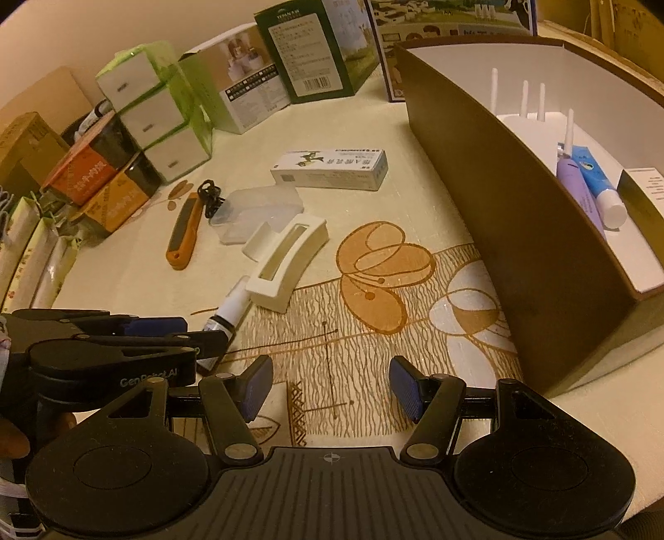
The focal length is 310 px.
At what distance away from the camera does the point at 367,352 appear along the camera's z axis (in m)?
0.203

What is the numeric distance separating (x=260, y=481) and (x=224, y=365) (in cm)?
19.6

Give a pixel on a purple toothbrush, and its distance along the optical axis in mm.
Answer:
(581, 195), 193 mm

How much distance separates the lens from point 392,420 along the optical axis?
0.567ft

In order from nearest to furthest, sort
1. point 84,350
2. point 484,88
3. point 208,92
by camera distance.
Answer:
1. point 84,350
2. point 484,88
3. point 208,92

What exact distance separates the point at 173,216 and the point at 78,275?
250mm

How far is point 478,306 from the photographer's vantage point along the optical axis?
19.7cm

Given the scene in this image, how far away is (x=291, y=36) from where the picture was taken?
15.17 inches

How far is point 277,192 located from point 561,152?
30.5cm

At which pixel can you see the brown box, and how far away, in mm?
(518, 232), 136 mm

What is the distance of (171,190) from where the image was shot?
0.456 metres

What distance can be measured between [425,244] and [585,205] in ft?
0.496

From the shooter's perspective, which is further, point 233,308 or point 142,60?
point 142,60

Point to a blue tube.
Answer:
(600, 187)

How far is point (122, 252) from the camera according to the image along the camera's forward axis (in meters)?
0.402

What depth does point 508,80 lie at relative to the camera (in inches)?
10.96

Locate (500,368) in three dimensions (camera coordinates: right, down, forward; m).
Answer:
(0.105, 0.050, 0.168)

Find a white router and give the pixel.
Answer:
[535,125]

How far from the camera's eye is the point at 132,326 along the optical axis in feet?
0.609

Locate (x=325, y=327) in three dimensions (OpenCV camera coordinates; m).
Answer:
(-0.004, 0.029, 0.225)

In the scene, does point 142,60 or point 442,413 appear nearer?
point 442,413
